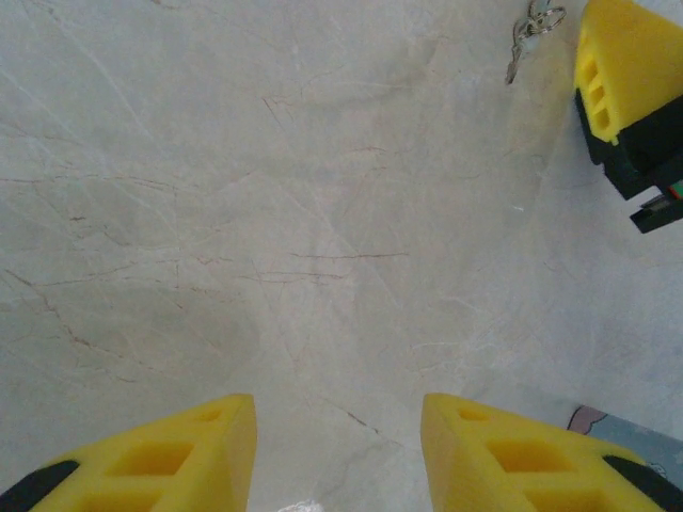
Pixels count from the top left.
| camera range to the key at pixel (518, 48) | 18cm |
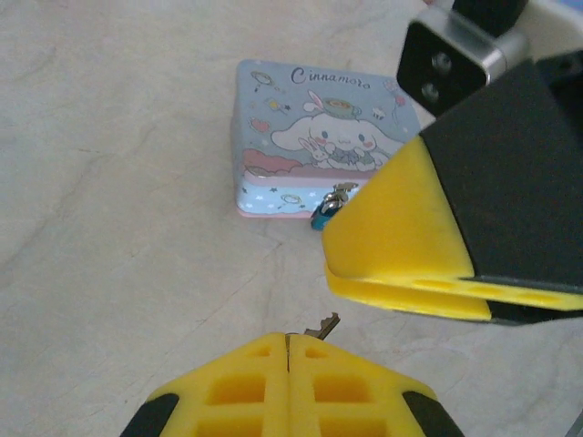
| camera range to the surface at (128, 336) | 27cm |
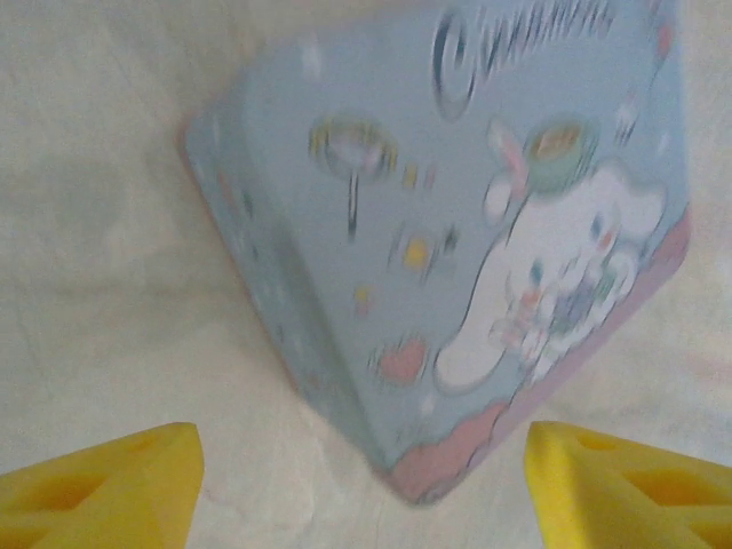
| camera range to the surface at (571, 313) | 16cm |
